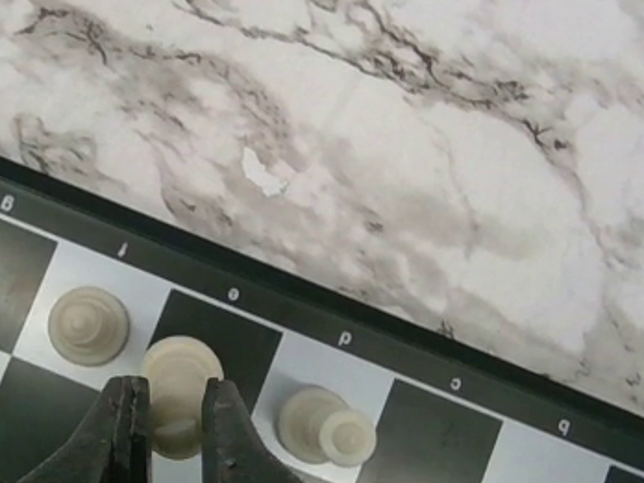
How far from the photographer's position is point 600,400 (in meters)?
0.227

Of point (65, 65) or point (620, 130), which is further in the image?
point (620, 130)

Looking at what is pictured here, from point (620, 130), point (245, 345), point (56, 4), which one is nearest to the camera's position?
point (245, 345)

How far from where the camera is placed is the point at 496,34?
0.833 ft

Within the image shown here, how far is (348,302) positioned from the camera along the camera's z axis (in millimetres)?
216

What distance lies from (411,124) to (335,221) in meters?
0.037

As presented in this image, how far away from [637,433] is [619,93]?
0.102 meters

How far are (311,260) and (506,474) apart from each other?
0.078 meters

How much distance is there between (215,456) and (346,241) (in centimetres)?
13.9

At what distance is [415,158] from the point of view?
243mm

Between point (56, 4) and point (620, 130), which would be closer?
point (56, 4)

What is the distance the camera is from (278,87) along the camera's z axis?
0.781ft

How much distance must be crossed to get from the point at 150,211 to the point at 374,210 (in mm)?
65

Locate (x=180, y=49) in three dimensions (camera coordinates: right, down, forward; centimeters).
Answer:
(-4.2, -5.6, 23.4)

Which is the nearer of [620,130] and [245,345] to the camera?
[245,345]

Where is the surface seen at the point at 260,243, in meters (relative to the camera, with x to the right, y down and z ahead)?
(-0.018, 0.001, 0.230)

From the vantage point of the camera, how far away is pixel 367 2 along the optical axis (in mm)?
247

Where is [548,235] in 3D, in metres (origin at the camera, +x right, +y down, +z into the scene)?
(0.065, -0.001, 0.248)

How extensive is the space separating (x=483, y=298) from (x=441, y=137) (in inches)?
1.92

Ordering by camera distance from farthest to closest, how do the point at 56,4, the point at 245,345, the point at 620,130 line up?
the point at 620,130
the point at 56,4
the point at 245,345

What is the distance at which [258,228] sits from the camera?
0.231 metres

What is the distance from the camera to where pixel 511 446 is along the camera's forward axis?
0.219 meters

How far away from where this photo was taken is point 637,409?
0.246 meters
